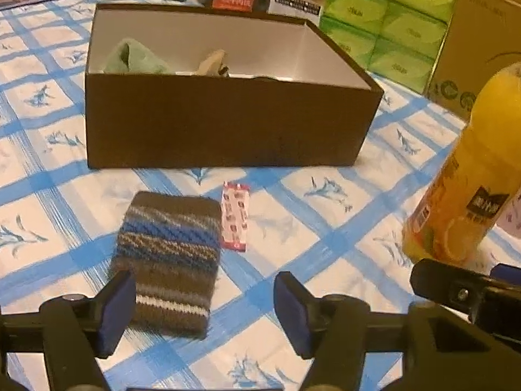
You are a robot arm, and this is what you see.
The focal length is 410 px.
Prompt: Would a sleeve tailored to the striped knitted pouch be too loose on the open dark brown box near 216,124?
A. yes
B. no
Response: B

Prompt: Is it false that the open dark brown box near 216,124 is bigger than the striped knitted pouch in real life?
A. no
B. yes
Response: A

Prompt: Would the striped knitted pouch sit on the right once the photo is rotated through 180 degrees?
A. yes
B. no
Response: A

